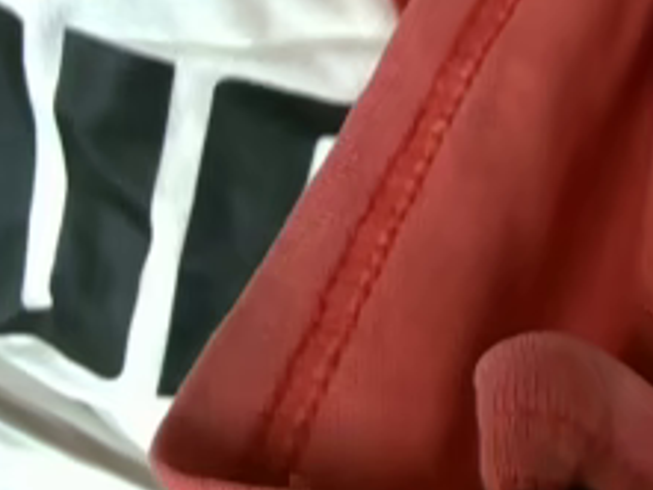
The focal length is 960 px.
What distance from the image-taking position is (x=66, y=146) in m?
0.208

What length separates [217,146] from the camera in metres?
0.202

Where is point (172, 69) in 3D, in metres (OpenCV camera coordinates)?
(-0.028, -0.034, 0.194)

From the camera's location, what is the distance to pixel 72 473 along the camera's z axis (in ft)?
0.851

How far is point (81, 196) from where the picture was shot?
21.5cm

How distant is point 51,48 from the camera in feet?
0.646

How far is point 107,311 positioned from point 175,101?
56 millimetres

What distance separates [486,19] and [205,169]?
0.091 metres

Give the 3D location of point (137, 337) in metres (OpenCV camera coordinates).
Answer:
(-0.041, 0.020, 0.231)

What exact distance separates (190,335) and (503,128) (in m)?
0.119

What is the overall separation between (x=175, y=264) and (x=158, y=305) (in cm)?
1.2

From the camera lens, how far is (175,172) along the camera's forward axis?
206mm

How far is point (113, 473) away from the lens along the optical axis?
25.7 cm

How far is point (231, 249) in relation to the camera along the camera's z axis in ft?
0.702

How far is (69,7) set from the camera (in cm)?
19.4

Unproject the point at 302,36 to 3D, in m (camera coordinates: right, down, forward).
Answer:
(-0.004, -0.040, 0.186)
